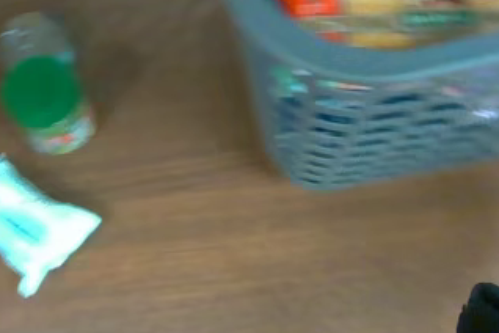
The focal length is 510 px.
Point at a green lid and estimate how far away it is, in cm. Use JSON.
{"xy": [38, 93], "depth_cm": 45.4}
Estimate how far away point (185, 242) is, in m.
0.47
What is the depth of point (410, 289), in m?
0.45
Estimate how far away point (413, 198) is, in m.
0.48
